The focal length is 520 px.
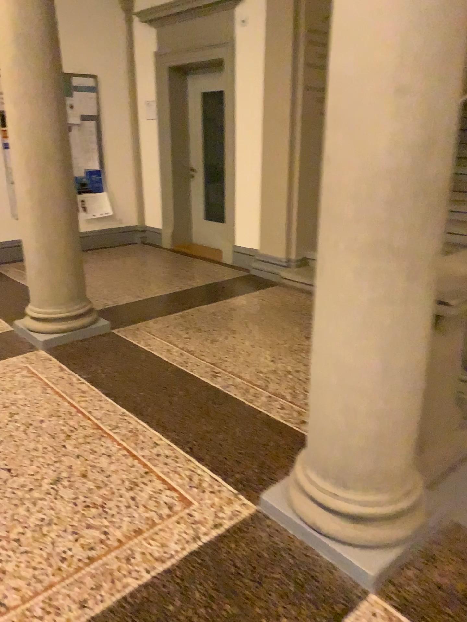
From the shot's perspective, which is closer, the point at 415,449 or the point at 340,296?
the point at 340,296

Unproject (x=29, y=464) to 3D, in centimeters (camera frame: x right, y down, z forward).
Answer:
(-91, 72, 233)

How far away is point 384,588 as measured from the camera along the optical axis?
1.69 m

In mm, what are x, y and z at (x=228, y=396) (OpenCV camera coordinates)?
(-22, 515, 2898)

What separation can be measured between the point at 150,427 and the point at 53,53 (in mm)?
2476

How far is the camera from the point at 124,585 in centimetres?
169

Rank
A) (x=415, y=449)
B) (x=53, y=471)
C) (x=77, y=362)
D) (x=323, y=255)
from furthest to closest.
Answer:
(x=77, y=362) → (x=53, y=471) → (x=415, y=449) → (x=323, y=255)

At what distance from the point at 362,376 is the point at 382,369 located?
66 millimetres

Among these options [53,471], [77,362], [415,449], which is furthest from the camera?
[77,362]

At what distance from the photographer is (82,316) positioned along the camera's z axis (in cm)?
387

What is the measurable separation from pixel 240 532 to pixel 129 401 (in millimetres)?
1154

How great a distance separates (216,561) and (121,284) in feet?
11.4

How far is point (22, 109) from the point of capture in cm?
330

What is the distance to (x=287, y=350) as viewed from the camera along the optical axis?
3486 millimetres

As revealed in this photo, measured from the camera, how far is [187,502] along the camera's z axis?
2066 millimetres

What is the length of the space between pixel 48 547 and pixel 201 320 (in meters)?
2.34

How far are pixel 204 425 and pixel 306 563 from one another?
96 cm

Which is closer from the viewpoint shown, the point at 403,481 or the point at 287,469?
the point at 403,481

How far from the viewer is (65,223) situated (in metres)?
3.65

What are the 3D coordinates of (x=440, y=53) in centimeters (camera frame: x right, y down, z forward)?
(55, -67, 138)

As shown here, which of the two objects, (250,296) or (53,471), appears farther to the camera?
(250,296)

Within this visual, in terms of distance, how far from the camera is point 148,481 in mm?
2197

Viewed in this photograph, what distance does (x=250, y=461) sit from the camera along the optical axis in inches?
91.3
